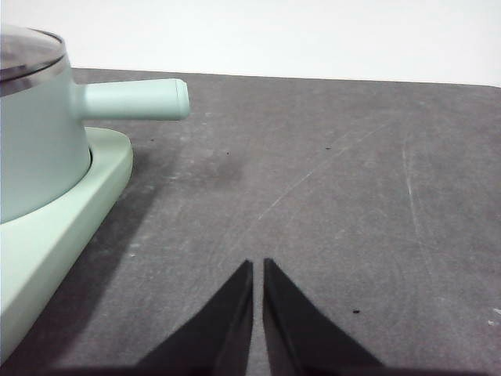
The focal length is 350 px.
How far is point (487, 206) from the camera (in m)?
0.357
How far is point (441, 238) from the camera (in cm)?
31.4
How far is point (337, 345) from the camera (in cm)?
7.2
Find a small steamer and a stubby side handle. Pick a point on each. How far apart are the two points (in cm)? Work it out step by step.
Small steamer: pixel (36, 134), depth ≈ 22.5 cm
Stubby side handle: pixel (134, 100), depth ≈ 26.3 cm
Gap in the image plane ≈ 5.8 cm
Depth gap = 26.3 − 22.5 = 3.8 cm
Straight-line distance = √(gap in the image plane² + depth gap²) = √(5.8² + 3.8²) = 6.9 cm
